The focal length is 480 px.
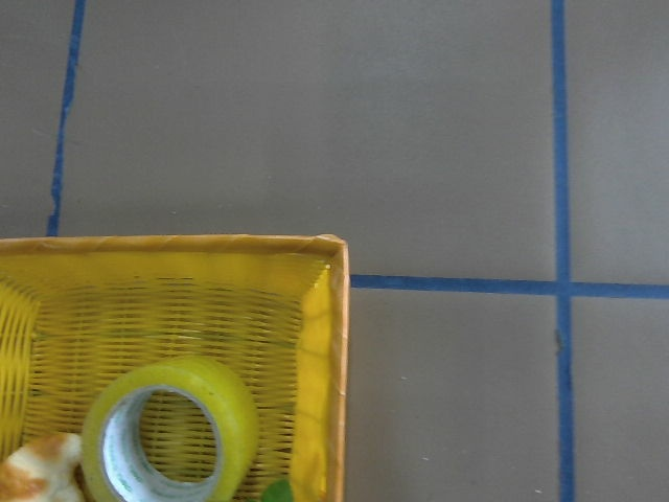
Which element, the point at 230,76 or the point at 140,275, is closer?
the point at 140,275

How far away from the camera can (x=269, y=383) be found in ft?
1.17

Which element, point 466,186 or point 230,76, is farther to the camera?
point 230,76

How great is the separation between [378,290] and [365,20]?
0.22m

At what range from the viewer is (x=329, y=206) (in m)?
0.38

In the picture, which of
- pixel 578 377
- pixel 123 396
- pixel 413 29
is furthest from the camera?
pixel 413 29

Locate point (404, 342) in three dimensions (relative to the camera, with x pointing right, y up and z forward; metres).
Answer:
(0.050, -0.069, 0.356)

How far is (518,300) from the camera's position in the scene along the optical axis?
13.84 inches

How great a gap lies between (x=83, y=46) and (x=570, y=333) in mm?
457

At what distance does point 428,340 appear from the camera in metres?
0.35

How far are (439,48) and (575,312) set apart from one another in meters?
0.23

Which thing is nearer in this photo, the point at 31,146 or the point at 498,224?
the point at 498,224

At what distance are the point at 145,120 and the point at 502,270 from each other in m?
0.31

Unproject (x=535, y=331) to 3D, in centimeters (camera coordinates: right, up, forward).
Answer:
(14.4, -5.9, 34.8)

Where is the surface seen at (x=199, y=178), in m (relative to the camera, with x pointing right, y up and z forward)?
(-0.110, 0.057, 0.390)

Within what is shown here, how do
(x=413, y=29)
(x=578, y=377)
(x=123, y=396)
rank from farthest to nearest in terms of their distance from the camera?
(x=413, y=29) → (x=578, y=377) → (x=123, y=396)

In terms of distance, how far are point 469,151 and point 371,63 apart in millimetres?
106

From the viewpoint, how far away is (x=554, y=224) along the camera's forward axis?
1.167 feet

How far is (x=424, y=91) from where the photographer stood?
0.38 metres

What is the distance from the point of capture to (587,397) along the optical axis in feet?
1.11

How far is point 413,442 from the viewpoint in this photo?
347 millimetres

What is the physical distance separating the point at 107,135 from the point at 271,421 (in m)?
0.27

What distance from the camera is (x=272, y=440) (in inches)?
13.90
